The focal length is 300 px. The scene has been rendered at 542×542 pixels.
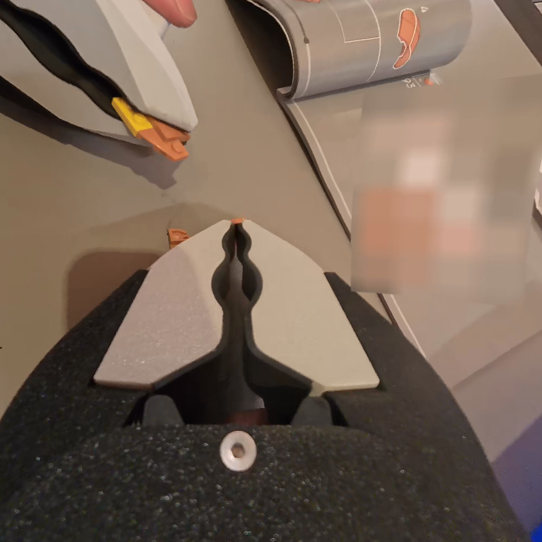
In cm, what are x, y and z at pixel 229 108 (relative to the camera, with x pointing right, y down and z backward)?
(-2.7, -10.2, -17.5)

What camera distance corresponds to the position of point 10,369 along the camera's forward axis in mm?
118

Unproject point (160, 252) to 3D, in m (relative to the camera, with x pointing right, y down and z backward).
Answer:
(-0.057, -0.010, -0.146)

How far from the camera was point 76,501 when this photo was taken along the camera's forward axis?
44 millimetres

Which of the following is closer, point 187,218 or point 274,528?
point 274,528

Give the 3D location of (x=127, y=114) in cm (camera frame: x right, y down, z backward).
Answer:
(-5.7, -6.2, -10.6)

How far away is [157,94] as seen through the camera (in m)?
0.102

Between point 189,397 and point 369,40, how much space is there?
0.205 meters

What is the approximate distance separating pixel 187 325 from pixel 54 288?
95 millimetres

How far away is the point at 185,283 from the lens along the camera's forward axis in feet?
0.290

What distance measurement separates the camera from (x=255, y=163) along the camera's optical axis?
0.172 metres

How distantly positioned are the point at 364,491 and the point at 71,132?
188 millimetres

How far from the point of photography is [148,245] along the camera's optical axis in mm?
145

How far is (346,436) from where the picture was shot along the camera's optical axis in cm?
5.7

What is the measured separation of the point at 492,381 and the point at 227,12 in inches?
11.12

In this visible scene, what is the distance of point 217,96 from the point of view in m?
0.174

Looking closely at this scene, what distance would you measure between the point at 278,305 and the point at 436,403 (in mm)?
40

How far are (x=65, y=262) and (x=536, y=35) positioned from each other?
42.2 cm

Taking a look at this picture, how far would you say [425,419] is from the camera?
0.065 m
